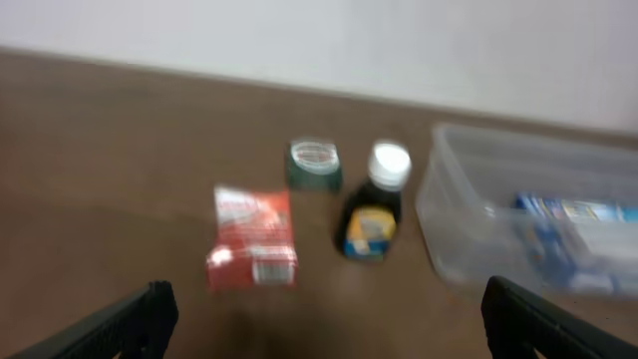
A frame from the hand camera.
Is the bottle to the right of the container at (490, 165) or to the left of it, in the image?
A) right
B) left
B
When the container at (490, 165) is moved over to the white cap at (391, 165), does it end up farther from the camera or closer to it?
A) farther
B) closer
B
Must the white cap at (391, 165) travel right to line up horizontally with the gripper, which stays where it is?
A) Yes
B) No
B
